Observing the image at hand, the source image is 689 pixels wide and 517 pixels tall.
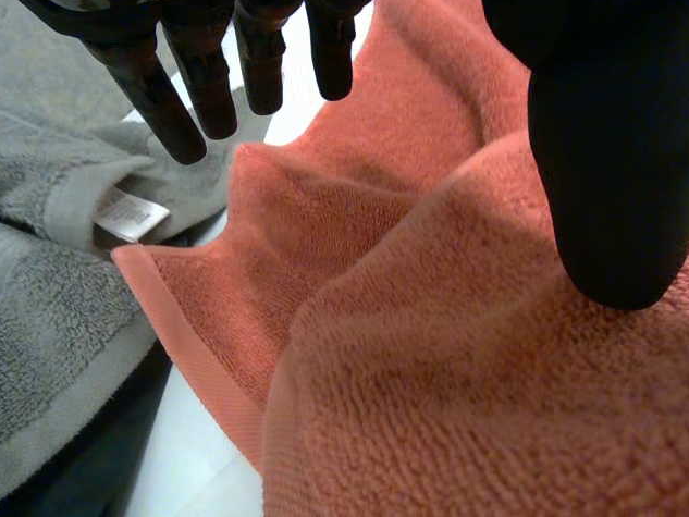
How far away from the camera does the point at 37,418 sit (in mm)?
171

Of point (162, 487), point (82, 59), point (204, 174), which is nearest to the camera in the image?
point (162, 487)

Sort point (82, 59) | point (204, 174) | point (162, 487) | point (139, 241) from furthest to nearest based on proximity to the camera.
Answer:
point (82, 59) → point (204, 174) → point (139, 241) → point (162, 487)

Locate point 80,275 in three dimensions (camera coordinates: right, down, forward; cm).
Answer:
(-11.4, 0.7, 18.3)

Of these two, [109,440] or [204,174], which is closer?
[109,440]

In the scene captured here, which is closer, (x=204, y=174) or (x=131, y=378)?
(x=131, y=378)

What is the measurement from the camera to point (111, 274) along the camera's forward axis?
7.47 inches

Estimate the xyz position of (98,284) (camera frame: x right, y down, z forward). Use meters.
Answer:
(-0.107, 0.011, 0.185)

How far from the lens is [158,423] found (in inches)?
7.43

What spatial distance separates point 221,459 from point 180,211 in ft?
0.479

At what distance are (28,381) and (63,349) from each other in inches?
0.73

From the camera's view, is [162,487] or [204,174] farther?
[204,174]

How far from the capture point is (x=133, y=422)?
0.188 m

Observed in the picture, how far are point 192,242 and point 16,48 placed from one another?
0.427 metres

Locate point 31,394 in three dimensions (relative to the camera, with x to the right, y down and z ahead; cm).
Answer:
(-12.9, 5.6, 17.4)

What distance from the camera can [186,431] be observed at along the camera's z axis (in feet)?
0.590

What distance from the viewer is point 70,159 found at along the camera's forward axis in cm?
19.3

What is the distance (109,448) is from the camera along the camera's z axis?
0.592ft

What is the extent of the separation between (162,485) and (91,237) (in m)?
0.109

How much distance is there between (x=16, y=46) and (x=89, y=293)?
47.2 centimetres

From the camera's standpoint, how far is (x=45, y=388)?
6.89 inches

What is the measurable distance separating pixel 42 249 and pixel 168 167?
13.3cm

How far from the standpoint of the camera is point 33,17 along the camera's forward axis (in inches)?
18.89
